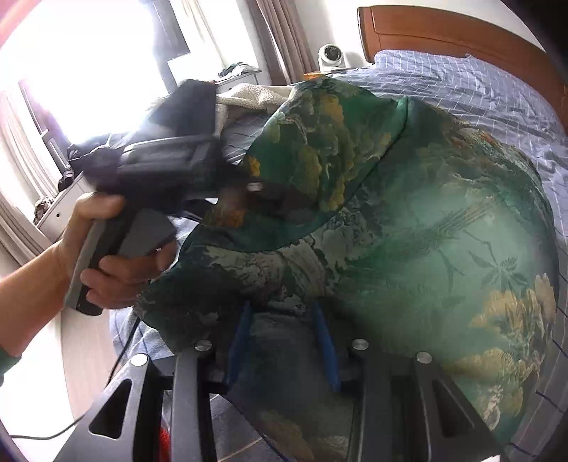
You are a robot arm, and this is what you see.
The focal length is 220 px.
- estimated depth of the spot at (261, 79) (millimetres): 1719
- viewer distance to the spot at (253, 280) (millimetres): 115
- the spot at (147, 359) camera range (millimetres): 60
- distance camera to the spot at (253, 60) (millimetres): 1542
